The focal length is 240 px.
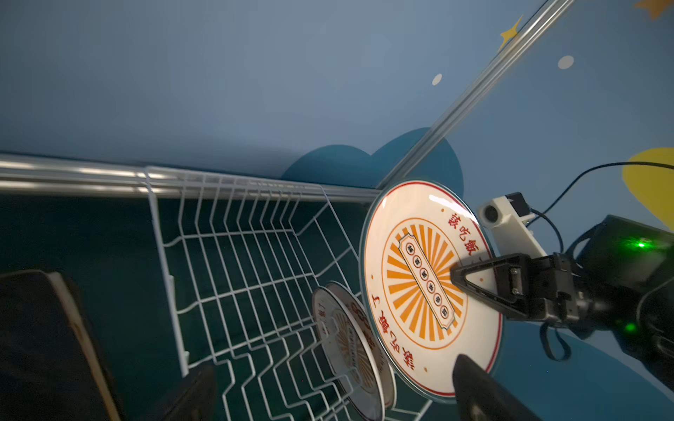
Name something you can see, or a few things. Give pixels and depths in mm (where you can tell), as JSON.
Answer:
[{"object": "standing plate", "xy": [350, 349]}, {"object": "dish rack", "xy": [234, 255], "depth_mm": 438}, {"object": "raised plate", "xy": [430, 299], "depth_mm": 241}]

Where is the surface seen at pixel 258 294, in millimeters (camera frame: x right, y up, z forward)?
(-133, -103, 426)

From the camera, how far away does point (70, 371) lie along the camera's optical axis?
0.232m

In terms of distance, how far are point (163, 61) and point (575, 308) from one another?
512mm

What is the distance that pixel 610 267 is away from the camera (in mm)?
245

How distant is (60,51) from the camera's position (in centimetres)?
23.8

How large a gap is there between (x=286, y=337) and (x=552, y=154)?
710mm

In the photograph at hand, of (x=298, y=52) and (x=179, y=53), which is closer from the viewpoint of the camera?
(x=179, y=53)

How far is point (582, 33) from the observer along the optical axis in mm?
517

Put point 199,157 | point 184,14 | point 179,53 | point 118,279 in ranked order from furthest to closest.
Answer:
point 199,157
point 118,279
point 179,53
point 184,14

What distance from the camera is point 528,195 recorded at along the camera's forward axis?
0.594 m

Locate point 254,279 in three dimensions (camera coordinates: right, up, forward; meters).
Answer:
(-0.143, -0.080, 0.435)

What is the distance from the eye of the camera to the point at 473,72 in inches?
23.30

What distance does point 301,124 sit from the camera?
0.458m

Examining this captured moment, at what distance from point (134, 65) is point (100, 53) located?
28 mm

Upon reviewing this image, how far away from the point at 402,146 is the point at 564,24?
0.408 metres

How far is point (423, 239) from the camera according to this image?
0.832 feet

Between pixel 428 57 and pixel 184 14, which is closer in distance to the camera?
pixel 184 14
